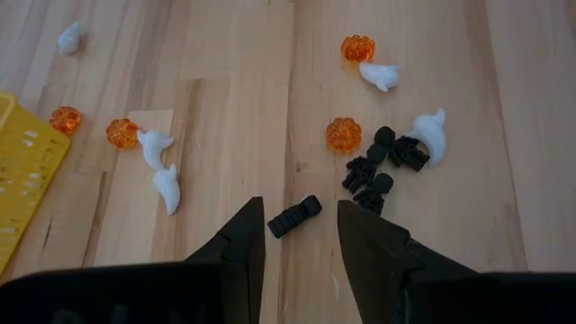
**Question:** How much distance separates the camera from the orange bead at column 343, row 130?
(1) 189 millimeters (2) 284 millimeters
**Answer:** 1

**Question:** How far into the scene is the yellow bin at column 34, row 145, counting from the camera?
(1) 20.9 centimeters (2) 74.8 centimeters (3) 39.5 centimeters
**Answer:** 1

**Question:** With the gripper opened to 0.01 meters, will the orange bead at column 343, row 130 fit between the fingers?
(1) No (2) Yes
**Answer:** 1

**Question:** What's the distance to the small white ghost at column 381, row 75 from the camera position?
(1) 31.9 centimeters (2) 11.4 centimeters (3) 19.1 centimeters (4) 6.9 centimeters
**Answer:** 3

